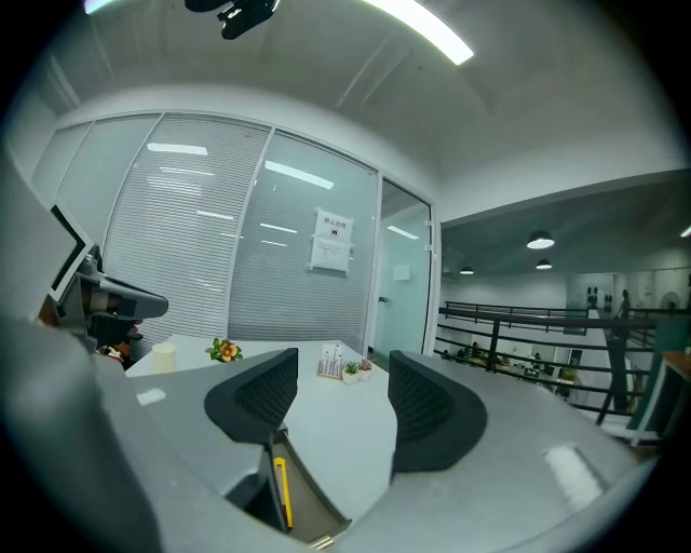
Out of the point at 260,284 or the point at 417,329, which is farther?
the point at 417,329

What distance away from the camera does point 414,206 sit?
1.780 metres

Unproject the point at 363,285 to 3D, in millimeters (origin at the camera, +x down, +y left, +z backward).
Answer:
(99, -166, -1365)

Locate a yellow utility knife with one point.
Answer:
(283, 490)

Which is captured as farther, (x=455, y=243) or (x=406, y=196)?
(x=455, y=243)

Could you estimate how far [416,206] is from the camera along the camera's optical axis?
179.8 centimetres

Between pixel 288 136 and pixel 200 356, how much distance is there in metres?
1.631

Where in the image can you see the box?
(314, 514)

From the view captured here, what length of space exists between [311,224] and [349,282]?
54.1cm

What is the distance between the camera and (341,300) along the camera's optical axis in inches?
50.23

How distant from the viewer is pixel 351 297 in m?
1.313

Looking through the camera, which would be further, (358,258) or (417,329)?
(417,329)

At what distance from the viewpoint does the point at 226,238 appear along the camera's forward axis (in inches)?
36.53

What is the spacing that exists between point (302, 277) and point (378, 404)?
0.914 meters

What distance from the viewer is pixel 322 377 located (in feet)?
1.873

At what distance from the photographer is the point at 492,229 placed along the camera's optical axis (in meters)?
3.114

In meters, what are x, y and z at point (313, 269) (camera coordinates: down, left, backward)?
(-0.032, 0.219, -1.188)

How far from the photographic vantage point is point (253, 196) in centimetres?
100.9

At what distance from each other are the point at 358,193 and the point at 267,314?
1.243 meters
